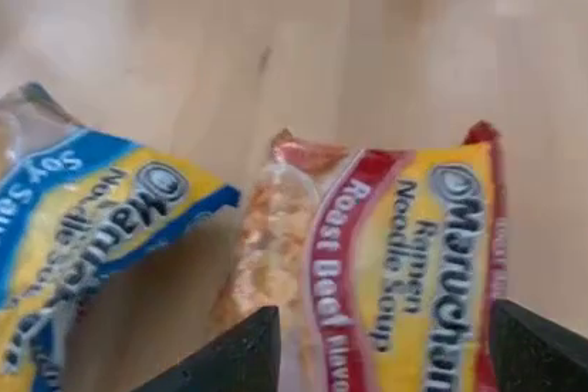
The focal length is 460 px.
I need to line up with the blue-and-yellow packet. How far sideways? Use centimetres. 12.0 cm left to line up with the blue-and-yellow packet.
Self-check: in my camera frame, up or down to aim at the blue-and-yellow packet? It has to go up to point at the blue-and-yellow packet.
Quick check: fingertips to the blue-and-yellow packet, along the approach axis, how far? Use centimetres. The blue-and-yellow packet: 6.6 cm.
